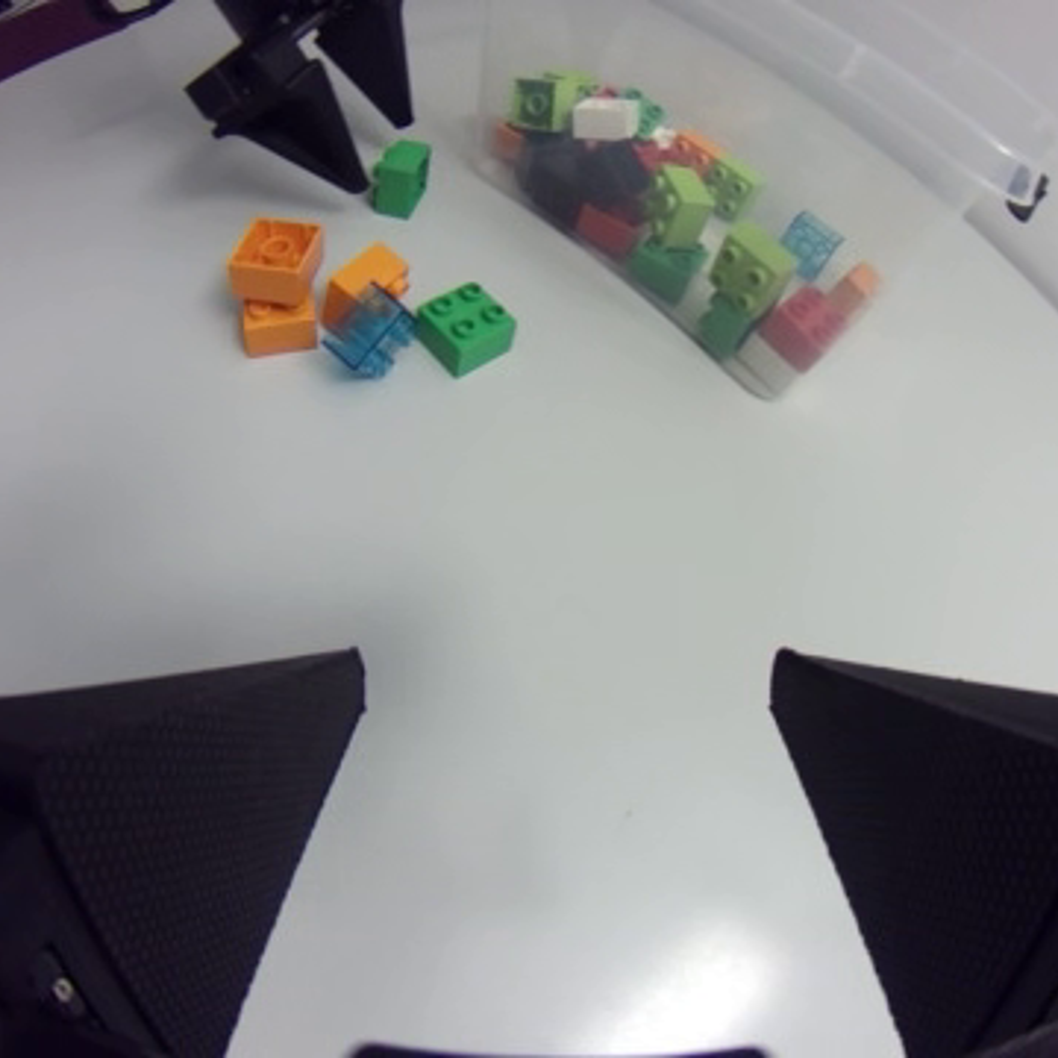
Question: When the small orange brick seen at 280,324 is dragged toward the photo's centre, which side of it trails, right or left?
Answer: Left

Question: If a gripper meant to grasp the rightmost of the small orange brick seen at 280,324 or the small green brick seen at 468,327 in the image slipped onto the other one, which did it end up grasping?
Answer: The small orange brick

